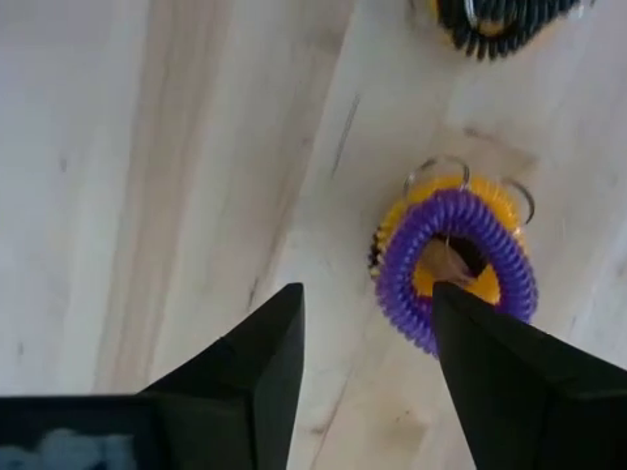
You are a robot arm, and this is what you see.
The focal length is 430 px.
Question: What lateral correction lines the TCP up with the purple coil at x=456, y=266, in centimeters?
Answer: Maybe 3.0 cm to the right.

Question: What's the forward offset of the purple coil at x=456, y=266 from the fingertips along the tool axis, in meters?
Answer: 0.036 m forward.

